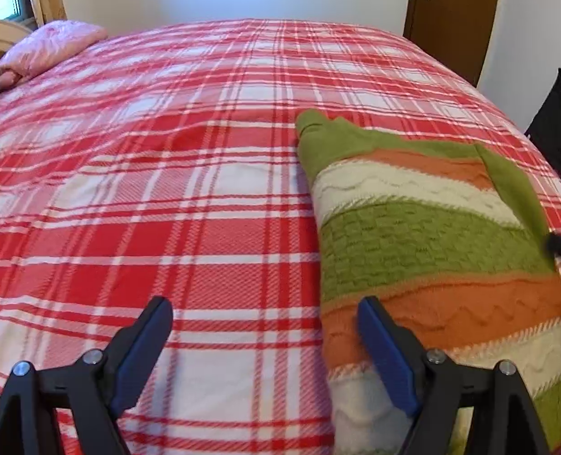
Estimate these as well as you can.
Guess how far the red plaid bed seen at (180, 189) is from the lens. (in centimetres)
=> 22.1 cm
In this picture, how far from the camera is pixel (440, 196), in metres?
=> 0.160 m
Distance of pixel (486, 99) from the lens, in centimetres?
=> 47.1 cm
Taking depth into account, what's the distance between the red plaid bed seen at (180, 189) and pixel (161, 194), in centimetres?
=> 1.7 cm
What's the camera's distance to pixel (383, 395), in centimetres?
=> 9.3 cm
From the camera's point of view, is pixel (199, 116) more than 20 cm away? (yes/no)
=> yes
